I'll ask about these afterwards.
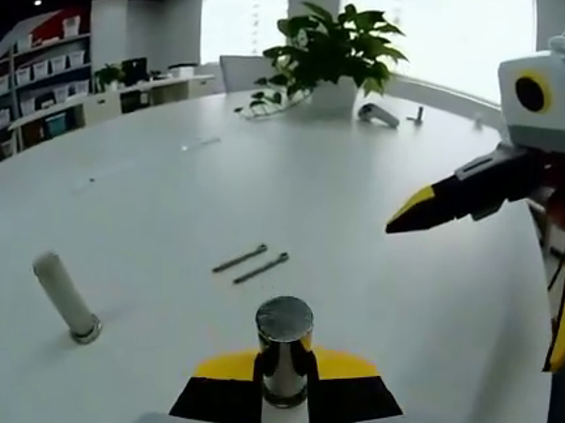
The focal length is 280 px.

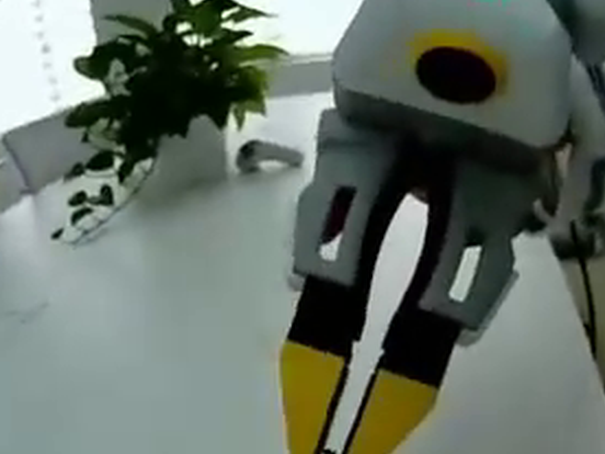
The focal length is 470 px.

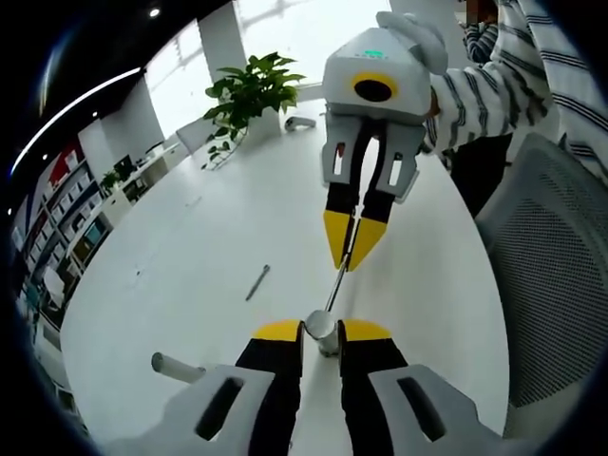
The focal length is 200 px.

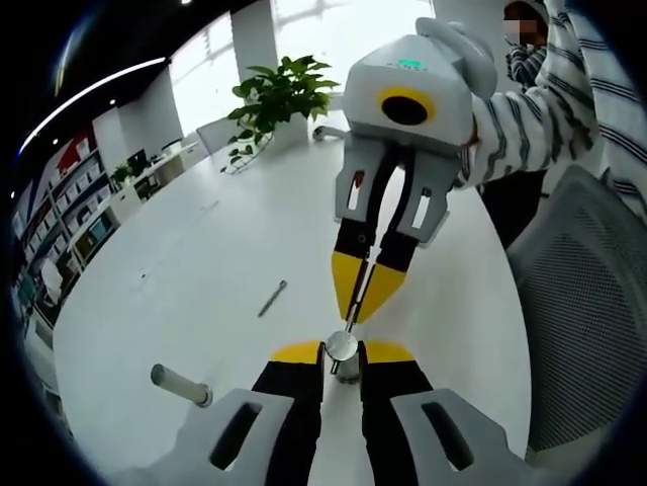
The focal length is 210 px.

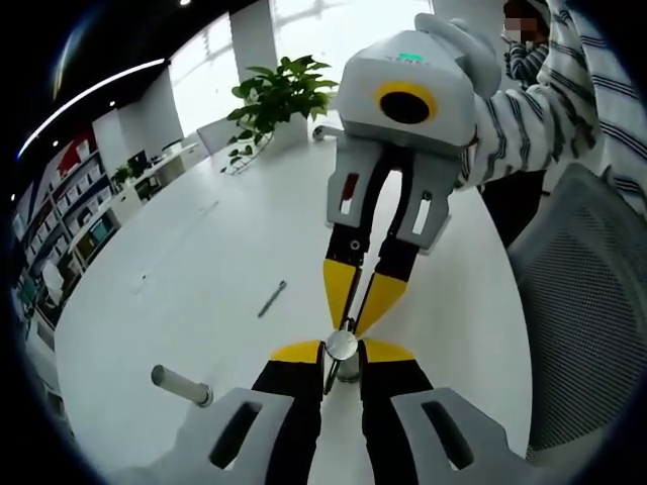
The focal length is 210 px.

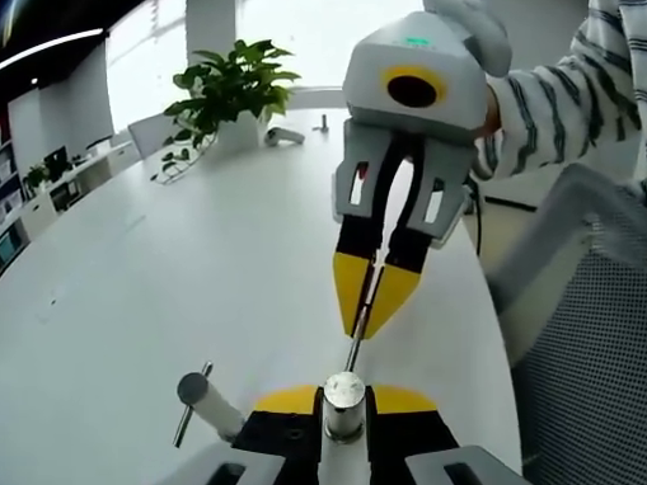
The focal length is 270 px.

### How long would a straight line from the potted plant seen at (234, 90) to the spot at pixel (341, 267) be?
74.0 centimetres

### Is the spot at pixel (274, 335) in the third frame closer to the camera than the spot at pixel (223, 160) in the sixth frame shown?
Yes

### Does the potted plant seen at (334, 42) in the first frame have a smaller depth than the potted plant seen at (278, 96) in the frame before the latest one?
No

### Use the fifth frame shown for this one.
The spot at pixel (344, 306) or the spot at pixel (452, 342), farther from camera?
The spot at pixel (452, 342)

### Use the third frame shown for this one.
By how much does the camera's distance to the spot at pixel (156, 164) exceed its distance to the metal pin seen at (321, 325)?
215.7 centimetres

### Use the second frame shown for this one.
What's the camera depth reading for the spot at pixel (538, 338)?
31.1 centimetres

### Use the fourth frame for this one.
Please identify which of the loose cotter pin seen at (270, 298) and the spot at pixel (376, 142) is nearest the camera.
The spot at pixel (376, 142)

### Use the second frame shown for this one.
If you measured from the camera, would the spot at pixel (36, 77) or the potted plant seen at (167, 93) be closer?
The potted plant seen at (167, 93)

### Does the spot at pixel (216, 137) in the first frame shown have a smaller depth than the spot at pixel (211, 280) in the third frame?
No

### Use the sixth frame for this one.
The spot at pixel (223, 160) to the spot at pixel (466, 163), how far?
69.9 centimetres

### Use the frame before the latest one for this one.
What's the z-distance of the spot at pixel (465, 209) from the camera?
30.5 centimetres

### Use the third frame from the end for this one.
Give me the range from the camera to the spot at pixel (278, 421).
4.4 centimetres

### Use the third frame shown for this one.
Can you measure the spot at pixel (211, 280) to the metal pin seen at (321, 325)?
19.3 centimetres

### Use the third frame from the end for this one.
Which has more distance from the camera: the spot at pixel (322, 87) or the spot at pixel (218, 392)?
The spot at pixel (322, 87)

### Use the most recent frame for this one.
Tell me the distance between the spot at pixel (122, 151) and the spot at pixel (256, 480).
345.1 centimetres

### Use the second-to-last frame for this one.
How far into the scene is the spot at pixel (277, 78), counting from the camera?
56.5 centimetres

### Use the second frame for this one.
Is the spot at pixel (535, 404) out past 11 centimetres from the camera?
Yes

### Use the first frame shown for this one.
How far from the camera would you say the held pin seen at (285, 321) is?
8.9 centimetres

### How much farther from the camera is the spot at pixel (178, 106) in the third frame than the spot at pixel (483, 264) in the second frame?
222.5 centimetres

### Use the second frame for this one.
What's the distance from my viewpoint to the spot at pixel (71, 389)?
33.9 centimetres

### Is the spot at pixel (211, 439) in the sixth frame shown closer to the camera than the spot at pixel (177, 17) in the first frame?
Yes

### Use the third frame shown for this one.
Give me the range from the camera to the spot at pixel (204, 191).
47.3 centimetres

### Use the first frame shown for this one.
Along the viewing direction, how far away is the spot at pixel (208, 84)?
301.1 centimetres

